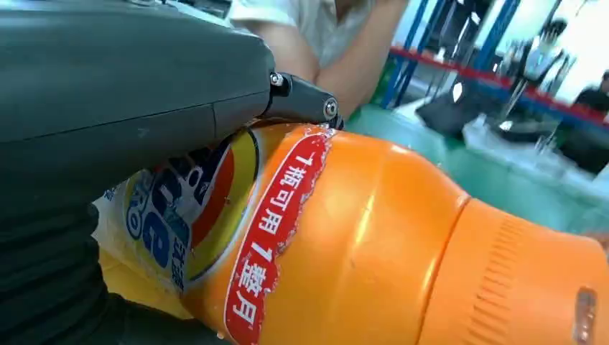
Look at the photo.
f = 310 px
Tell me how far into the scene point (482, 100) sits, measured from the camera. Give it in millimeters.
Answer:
Approximately 724 millimeters.
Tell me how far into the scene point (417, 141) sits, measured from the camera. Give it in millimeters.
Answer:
Approximately 639 millimeters.
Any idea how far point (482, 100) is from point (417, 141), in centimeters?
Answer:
Approximately 23 centimeters.
